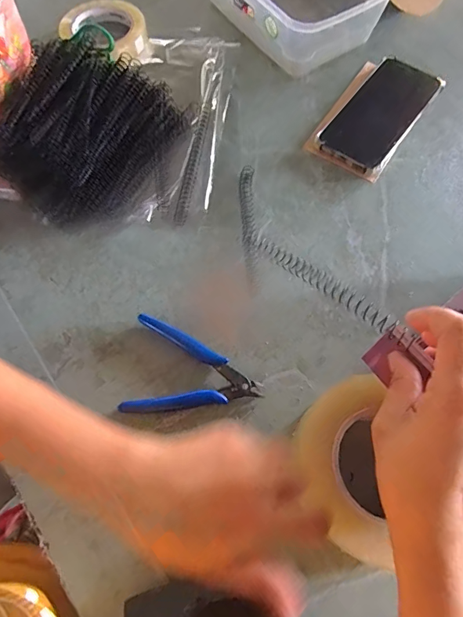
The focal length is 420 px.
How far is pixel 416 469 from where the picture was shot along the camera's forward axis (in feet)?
0.663

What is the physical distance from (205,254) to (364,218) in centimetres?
17.3

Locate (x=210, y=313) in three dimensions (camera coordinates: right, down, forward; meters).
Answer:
(-0.020, 0.005, 0.400)

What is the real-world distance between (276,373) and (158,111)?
326 mm

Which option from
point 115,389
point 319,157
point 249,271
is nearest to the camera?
point 115,389

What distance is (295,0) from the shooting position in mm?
598

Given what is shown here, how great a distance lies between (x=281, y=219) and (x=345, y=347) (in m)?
0.149

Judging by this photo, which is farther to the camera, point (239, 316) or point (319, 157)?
point (319, 157)

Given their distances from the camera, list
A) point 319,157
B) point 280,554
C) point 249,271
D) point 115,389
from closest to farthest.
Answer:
point 280,554 → point 115,389 → point 249,271 → point 319,157

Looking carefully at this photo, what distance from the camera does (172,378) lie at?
37.7 cm

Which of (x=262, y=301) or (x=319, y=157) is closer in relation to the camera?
(x=262, y=301)

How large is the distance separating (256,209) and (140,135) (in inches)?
6.09

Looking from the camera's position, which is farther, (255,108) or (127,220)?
(255,108)

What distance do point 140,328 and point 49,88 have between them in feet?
0.866

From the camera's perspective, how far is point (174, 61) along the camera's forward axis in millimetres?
543

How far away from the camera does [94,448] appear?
0.244 m

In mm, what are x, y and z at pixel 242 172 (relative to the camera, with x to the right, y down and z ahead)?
(13, -151, 467)

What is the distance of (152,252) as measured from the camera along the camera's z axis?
1.396 ft

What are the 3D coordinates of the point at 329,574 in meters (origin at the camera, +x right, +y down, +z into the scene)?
(0.074, 0.201, 0.317)

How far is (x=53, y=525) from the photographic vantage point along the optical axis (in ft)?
1.095

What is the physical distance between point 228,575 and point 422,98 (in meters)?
0.517

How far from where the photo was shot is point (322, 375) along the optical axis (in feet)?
1.235

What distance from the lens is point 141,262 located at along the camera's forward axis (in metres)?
0.421
